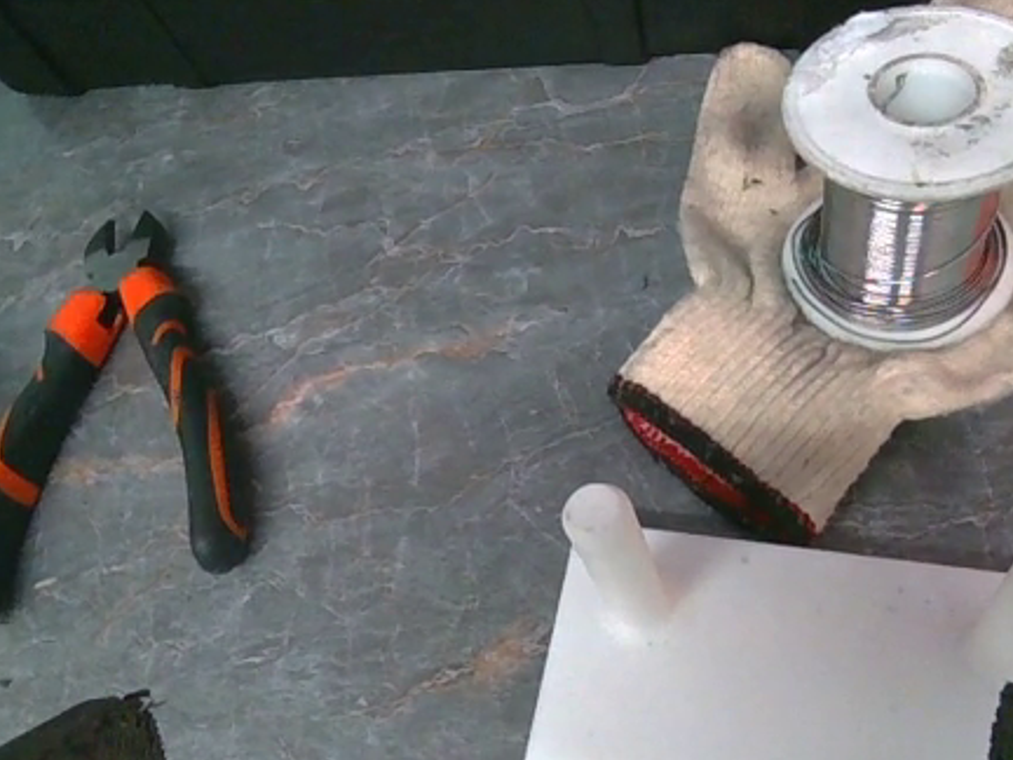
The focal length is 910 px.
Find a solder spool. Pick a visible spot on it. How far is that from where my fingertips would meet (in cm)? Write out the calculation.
Where the fingertips would meet: pixel (550, 737), depth ≈ 9.6 cm
Solder spool: pixel (920, 109), depth ≈ 20.8 cm
Forward = object depth - fingertip depth = 20.8 - 9.6 = 11.2 cm
Right of the fingertips ≈ 8.6 cm
Down from the fingertips ≈ -10.5 cm
Straight-line distance = sqrt(forward^2 + right^2 + down^2) = sqrt(11.2^2 + 8.6^2 + (-10.5)^2) = 17.6 cm
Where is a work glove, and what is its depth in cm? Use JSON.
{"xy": [770, 414], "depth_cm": 23.6}
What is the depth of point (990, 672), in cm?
19.0
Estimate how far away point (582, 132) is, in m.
0.318
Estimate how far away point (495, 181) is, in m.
0.316
